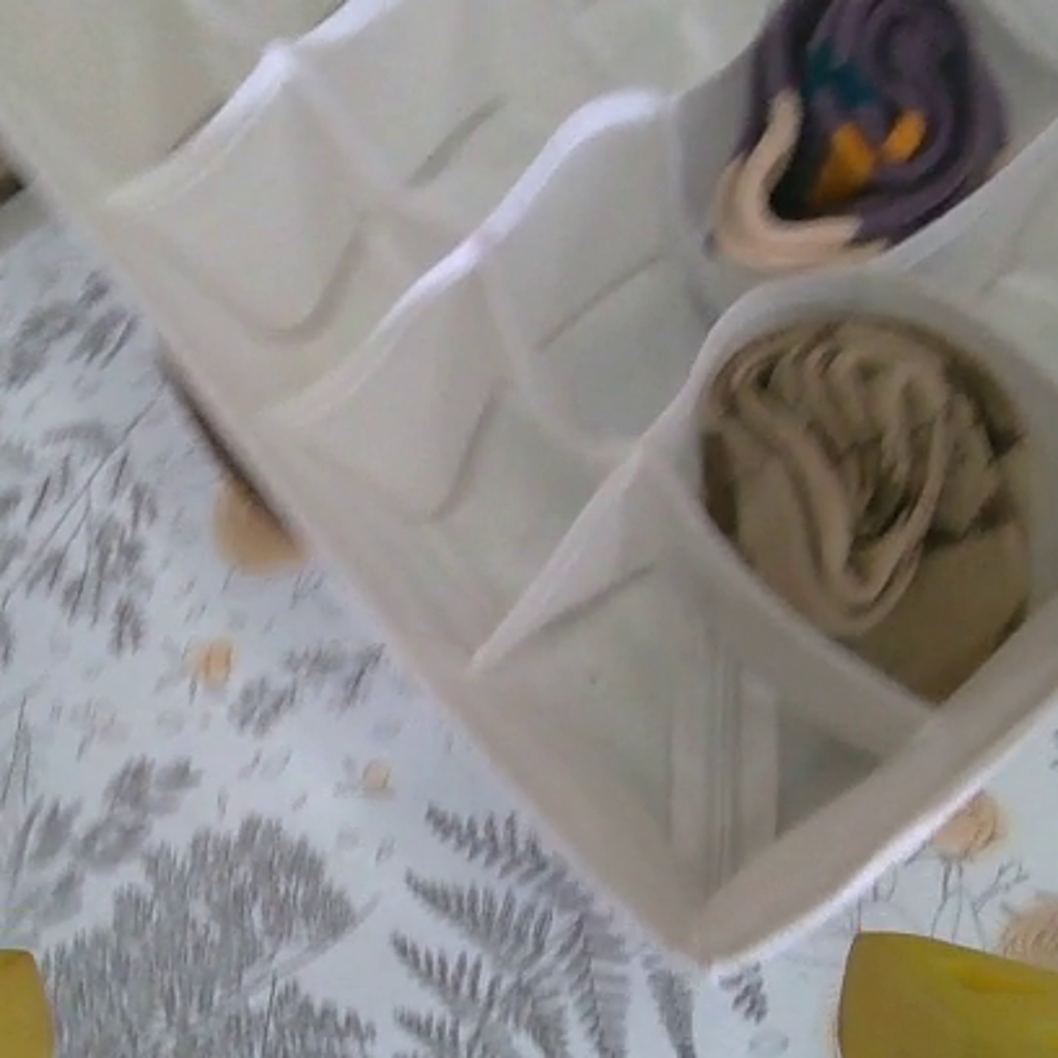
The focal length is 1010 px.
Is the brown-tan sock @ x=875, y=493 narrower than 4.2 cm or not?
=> no
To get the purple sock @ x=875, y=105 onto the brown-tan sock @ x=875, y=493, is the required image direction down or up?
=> down
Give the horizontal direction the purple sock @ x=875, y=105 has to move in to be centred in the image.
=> left
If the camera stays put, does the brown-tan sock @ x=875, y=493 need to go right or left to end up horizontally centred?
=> left
